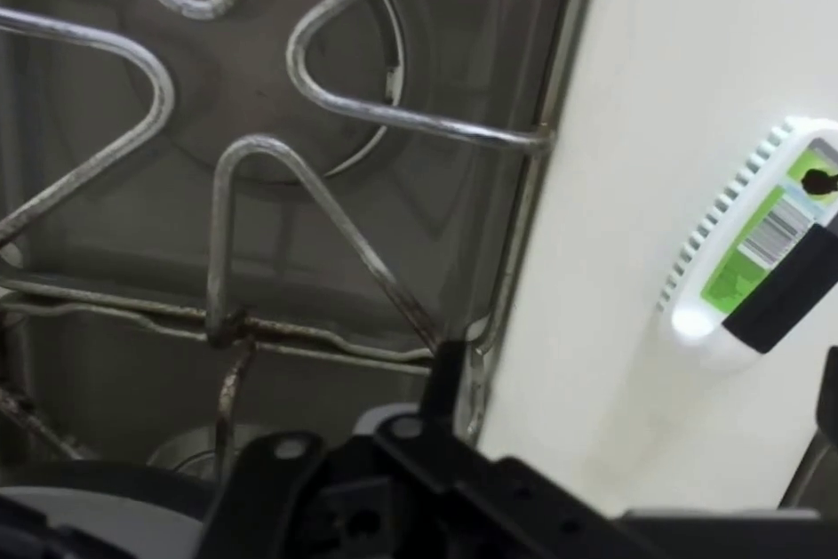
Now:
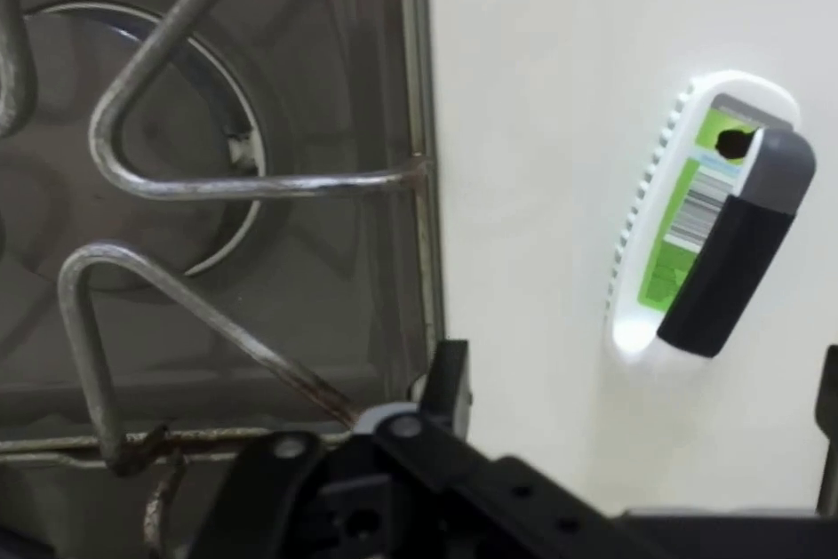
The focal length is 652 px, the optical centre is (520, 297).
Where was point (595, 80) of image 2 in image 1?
[710, 99]
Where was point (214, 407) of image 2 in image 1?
[284, 305]
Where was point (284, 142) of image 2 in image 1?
[423, 83]
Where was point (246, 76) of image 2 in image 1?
[408, 17]
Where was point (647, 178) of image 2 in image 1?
[730, 194]
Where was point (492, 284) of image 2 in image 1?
[571, 252]
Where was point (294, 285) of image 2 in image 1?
[391, 212]
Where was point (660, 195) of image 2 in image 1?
[744, 212]
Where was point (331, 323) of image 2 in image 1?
[414, 254]
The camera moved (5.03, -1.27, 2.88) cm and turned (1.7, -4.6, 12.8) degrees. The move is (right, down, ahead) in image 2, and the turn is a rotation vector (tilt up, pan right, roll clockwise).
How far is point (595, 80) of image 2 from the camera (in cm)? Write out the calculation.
In image 1: (710, 99)
Lens distortion: small
Without the rotation = (710, 99) rotated by (-1.7, 4.6, -12.8) degrees = (718, 72)
Disparity in x = 718 - 595 = 123 px
Pixels from centre = 718 - 520 = 198 px
Depth = (focal length * move right - pixels from centre * move ahead) / disparity = (652 * 5.03 - 198 * 2.88) / 123 = (3279.56 - 570.24) / 123 = 2709.32 / 123 = 22.0 cm
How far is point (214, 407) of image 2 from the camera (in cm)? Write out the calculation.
In image 1: (284, 305)
Lens distortion: small
Without the rotation = (284, 305) rotated by (-1.7, 4.6, -12.8) degrees = (350, 369)
Disparity in x = 350 - 214 = 136 px
Pixels from centre = 350 - 520 = -170 px
Depth = (focal length * move right - pixels from centre * move ahead) / disparity = (652 * 5.03 - (-170) * 2.88) / 136 = (3279.56 - (-489.6)) / 136 = 3769.16 / 136 = 27.7 cm
